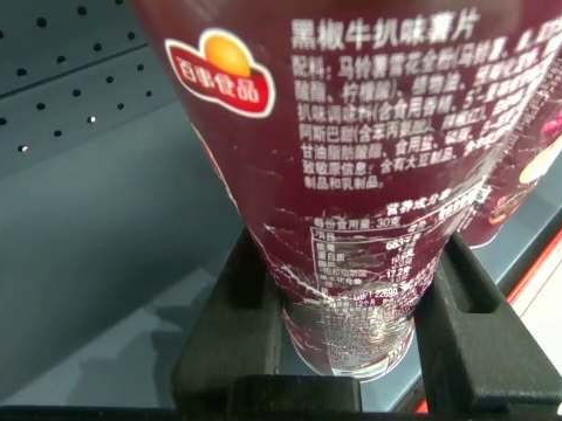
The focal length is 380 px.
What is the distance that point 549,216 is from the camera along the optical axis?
0.913ft

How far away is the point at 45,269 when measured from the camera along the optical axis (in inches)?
8.63

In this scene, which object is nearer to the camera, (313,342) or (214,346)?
(214,346)

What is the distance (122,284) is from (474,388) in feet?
0.654

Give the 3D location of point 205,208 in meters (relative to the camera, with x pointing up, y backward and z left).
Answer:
(0.001, -0.254, 0.048)

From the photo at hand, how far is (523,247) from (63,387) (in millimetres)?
293

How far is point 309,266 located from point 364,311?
2.1 cm

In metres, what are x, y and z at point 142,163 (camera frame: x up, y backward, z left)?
(0.033, -0.272, 0.095)

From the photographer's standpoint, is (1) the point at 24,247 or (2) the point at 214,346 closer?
(2) the point at 214,346

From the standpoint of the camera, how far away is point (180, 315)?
0.216m

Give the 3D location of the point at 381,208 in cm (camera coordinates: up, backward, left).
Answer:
(0.0, -5.6, -1.5)

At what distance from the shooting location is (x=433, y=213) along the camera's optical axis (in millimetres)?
60

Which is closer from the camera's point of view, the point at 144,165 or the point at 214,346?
the point at 214,346

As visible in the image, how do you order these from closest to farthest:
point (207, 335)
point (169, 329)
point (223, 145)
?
point (223, 145) → point (207, 335) → point (169, 329)

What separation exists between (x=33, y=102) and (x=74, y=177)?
5.3cm

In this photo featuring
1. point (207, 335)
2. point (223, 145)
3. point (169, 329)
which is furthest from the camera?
point (169, 329)

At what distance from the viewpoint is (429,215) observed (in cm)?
6.0

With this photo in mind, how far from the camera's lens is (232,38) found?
1.59 inches

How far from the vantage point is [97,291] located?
21.7 centimetres

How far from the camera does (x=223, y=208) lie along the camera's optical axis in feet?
0.842

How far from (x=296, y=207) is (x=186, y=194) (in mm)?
210

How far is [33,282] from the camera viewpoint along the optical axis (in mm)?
215

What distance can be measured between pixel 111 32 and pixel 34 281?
0.167m
